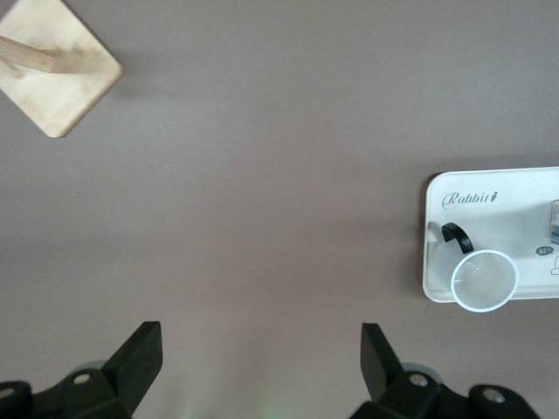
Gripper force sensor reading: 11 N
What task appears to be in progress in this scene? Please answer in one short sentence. The robot appears to be handling a mug, possibly moving it between the tray and the wooden stand.
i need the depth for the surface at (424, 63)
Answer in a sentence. I'd estimate 50.0 cm.
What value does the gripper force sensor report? The gripper force sensor reports 11 N.
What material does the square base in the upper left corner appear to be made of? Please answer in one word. Wood.
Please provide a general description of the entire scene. The image shows a plain greyish surface viewed from above, with a light-coloured square stand bearing a post in the upper left. On the right, a white mug with a black handle rests at the edge of a white tray printed with text. Two black gripper fingers are visible along the bottom edge.
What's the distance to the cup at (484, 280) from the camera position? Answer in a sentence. The depth is 54.9 cm.
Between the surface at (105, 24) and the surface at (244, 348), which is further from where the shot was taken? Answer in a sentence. The surface at (244, 348) is further away.
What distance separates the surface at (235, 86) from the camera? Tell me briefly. Approximately 51.2 cm.
